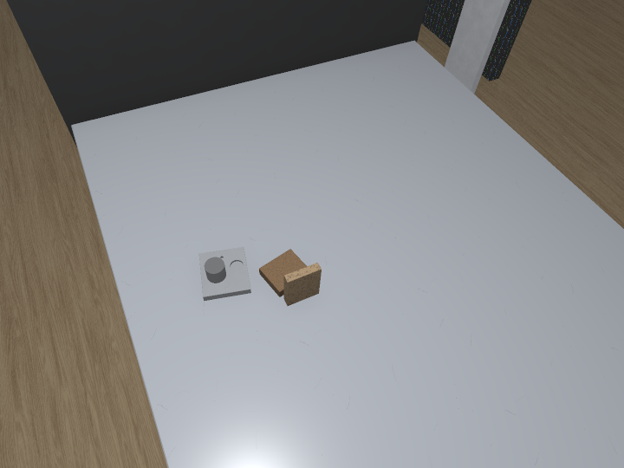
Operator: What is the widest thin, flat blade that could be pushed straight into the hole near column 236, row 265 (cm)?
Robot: 2.6
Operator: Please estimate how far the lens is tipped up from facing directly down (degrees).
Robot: 37
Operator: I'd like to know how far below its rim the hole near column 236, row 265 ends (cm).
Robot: 0.5
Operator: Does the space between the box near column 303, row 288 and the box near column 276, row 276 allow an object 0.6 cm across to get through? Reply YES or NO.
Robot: YES
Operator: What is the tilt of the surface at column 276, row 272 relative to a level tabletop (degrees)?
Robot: 0
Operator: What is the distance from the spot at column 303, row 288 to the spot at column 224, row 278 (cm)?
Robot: 16.2
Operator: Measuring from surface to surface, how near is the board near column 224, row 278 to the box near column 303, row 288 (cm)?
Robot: 6.6
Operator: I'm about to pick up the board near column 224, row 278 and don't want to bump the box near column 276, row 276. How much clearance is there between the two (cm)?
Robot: 2.2
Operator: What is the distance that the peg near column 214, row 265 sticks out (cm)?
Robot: 3.5
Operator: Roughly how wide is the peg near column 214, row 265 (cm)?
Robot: 3.8
